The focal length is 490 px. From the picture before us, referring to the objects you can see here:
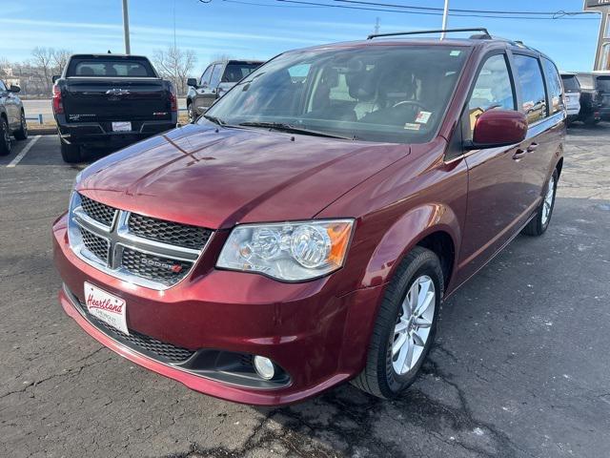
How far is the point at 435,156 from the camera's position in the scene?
101 inches

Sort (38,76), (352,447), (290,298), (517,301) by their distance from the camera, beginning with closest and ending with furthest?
(290,298) → (352,447) → (517,301) → (38,76)

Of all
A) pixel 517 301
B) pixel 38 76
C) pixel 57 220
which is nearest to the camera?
pixel 57 220

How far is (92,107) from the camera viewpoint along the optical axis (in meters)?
8.17

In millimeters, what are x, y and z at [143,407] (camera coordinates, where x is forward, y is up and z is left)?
(2488, -904, 817)

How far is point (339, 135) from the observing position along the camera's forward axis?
9.29 ft

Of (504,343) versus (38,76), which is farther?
(38,76)

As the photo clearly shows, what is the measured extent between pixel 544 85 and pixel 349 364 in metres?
3.77

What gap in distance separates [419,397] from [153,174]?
1802mm

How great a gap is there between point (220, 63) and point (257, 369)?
467 inches

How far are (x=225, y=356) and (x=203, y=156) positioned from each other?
3.56 ft

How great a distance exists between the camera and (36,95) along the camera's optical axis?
50.0 meters

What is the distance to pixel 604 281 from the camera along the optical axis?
14.0ft

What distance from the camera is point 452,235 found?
2725mm

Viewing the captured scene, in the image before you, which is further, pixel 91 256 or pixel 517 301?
pixel 517 301

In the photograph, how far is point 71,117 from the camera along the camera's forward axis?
26.6 feet

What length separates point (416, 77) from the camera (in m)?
3.06

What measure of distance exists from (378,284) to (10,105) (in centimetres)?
1063

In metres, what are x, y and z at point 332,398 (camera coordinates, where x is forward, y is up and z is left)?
(2.60, -0.89, -0.14)

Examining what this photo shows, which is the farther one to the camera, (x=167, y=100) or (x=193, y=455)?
(x=167, y=100)

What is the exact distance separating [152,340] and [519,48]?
3.66 meters

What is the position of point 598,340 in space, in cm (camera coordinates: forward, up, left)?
(329, -74, -196)

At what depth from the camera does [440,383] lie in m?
2.76
